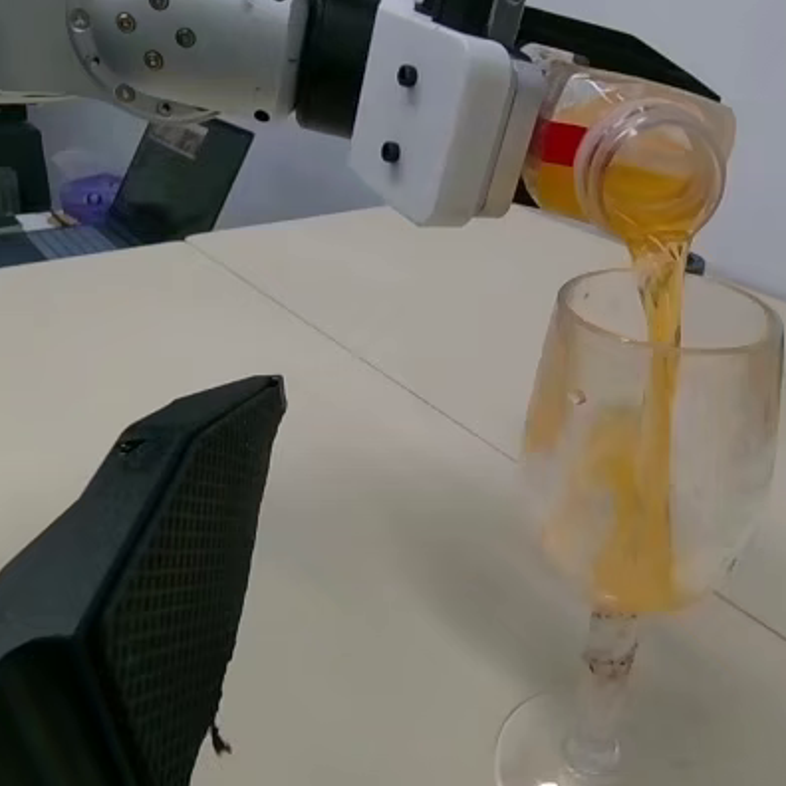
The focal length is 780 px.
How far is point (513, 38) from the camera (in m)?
0.22
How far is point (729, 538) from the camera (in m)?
0.22
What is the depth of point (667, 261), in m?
0.21
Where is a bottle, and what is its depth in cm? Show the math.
Pixel: (630, 151)
Edges: (607, 231), (644, 81)
Size in pixels = sqrt((644 - 607)**2 + (231 - 81)**2) = 154 px
Actual size ~ 3.9 cm
Distance from the camera = focal length * actual size / size in pixels = 780 * 3.9 / 154 = 19.8 cm
